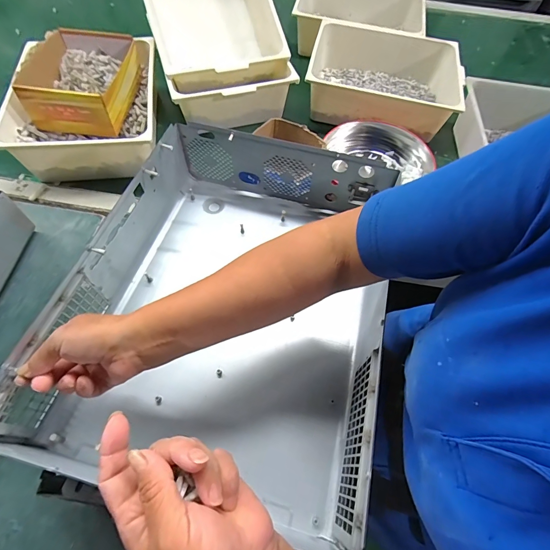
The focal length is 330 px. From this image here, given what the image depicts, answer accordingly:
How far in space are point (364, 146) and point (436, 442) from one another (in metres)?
0.69

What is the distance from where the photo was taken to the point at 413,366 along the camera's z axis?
0.833 feet

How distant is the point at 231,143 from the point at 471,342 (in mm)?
401

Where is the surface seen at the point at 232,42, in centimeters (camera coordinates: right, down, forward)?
(-10.9, -59.6, 82.7)

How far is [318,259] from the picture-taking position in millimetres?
279

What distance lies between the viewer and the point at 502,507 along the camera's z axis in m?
0.18

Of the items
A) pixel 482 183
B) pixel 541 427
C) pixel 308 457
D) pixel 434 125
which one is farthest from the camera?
pixel 434 125

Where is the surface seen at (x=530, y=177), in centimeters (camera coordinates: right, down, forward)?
(14.1, -5.4, 17.8)

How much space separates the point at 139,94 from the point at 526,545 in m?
0.93

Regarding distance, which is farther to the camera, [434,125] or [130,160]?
[434,125]

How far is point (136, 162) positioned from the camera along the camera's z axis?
0.67 m

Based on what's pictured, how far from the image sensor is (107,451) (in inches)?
8.90

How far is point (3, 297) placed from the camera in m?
0.57

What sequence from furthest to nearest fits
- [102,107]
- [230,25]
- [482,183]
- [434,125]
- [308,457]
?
[230,25]
[434,125]
[102,107]
[308,457]
[482,183]

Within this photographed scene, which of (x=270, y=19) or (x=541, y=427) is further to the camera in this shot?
(x=270, y=19)

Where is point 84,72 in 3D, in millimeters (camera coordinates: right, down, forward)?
(-427, -455, 733)

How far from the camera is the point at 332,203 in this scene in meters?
0.52

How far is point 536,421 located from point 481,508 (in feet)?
0.21

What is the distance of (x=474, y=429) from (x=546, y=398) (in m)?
0.05

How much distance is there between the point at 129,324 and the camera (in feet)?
0.92

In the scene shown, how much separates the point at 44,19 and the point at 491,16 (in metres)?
1.49

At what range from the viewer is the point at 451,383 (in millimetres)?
216
